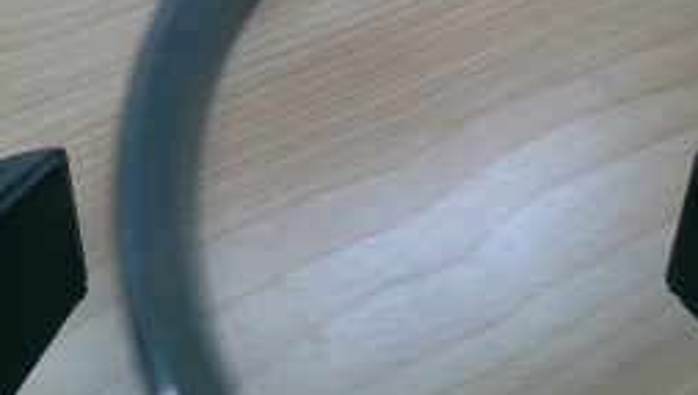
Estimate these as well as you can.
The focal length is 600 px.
**Give me the depth of the point at (31, 283). Use metres. Number only.**
0.076

**Which is nearest the camera out of the point at (73, 288) and the point at (183, 216)?**
point at (73, 288)

**What's the distance between the point at (183, 216) and the point at (73, 288) (metres)? Number only.**
0.048

**Please report how much more distance separates the camera from the point at (200, 296) than from the point at (161, 379). Use metres. Number only.**
0.024

**How much is the distance from the point at (31, 283) to the point at (92, 321) (metres)? Number only.**
0.060

**Check whether the distance from the camera to the point at (175, 67) exceeds 0.065 m.**
yes

